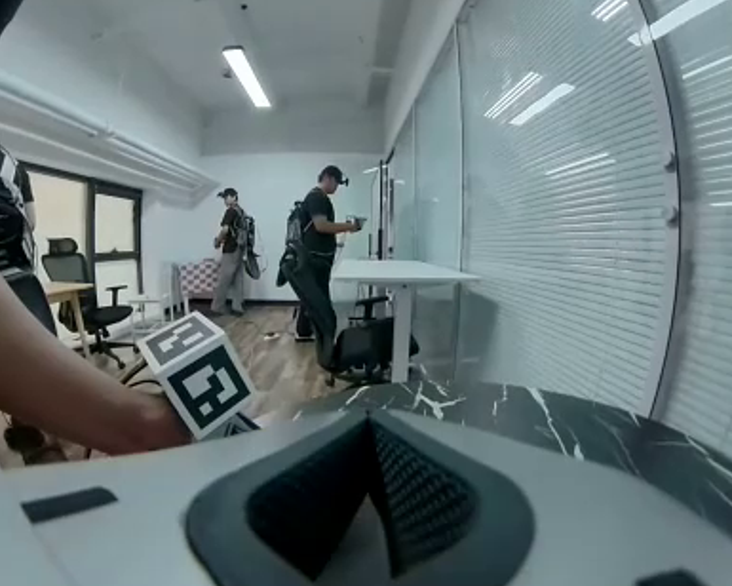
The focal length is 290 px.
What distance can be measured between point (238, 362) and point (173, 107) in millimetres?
4712

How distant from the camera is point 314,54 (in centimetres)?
290.5

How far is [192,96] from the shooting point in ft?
11.154

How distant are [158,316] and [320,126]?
3734mm

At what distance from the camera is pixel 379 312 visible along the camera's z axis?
220.5 centimetres

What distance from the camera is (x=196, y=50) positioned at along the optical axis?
243.6 centimetres

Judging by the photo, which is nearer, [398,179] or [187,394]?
[187,394]

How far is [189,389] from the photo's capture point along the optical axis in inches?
7.88

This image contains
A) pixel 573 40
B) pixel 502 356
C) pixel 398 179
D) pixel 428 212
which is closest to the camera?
pixel 573 40

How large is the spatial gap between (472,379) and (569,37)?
1.419 metres

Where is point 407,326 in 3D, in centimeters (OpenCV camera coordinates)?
(18.5, 14.8, 125.7)

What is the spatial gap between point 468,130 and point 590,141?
861 mm

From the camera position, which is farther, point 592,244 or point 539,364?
point 539,364

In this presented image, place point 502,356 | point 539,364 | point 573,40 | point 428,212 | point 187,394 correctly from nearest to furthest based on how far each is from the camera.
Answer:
1. point 187,394
2. point 573,40
3. point 539,364
4. point 502,356
5. point 428,212

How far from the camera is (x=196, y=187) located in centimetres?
399.1

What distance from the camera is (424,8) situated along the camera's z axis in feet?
5.597

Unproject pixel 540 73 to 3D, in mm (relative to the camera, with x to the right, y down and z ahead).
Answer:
(576, -710, 696)

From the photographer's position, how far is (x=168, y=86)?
2.877 m

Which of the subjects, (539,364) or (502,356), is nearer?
(539,364)

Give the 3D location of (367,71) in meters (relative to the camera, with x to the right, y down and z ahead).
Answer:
(0.020, -2.938, 3.188)

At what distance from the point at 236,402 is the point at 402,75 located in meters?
3.604

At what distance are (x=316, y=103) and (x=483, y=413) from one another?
502.4cm

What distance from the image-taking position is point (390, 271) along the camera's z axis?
1420 mm
